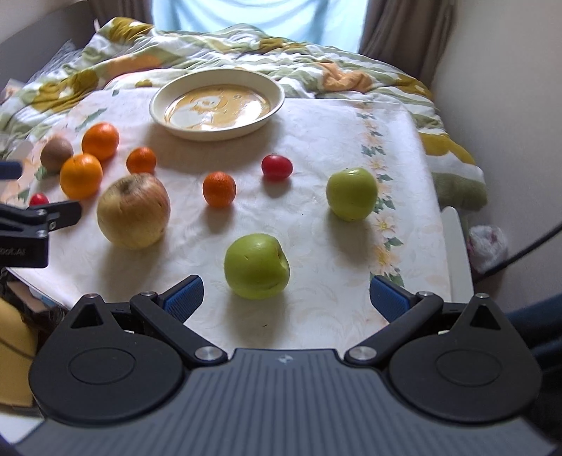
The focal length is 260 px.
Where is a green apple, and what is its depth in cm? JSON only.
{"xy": [256, 265], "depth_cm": 18.0}
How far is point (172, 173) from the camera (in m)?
0.281
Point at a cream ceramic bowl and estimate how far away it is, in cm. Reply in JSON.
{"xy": [258, 82], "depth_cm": 38.5}
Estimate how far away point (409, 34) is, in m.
1.010
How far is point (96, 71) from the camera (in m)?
0.718
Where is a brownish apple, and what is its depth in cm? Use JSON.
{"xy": [133, 209], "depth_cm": 18.3}
